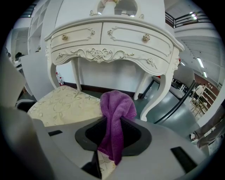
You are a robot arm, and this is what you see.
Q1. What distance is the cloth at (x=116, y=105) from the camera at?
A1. I'd say 114 millimetres.

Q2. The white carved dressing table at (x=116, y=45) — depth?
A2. The white carved dressing table at (x=116, y=45) sits about 203 millimetres away.

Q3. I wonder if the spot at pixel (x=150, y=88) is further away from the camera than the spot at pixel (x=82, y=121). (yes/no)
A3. yes

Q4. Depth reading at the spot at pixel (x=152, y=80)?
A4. Somewhere near 695 millimetres.

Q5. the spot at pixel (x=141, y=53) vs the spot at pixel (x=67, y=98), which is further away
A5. The spot at pixel (x=141, y=53) sits farther back.

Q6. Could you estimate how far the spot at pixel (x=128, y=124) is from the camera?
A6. Roughly 77 millimetres from the viewpoint.

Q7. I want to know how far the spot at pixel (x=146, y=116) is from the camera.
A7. 576 millimetres.

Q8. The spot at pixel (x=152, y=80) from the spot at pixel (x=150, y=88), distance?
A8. Roughly 147 millimetres.

